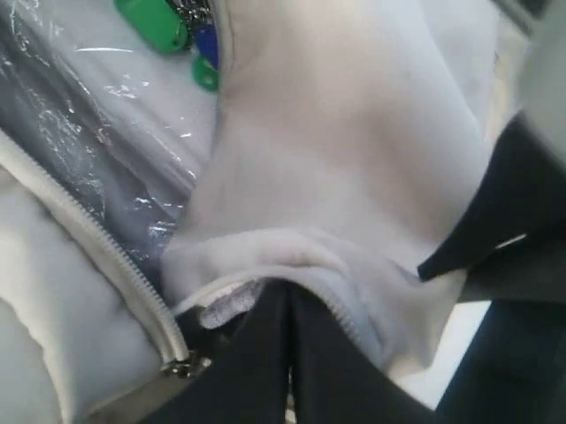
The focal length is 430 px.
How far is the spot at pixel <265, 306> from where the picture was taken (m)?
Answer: 0.097 meters
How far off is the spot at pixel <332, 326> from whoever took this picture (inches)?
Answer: 3.5 inches
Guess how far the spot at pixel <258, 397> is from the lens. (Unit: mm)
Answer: 65 millimeters
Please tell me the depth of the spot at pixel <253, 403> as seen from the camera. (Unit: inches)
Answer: 2.5 inches
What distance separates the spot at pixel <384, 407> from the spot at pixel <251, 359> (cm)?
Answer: 2.5 centimeters
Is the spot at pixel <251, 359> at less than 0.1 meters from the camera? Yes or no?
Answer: yes
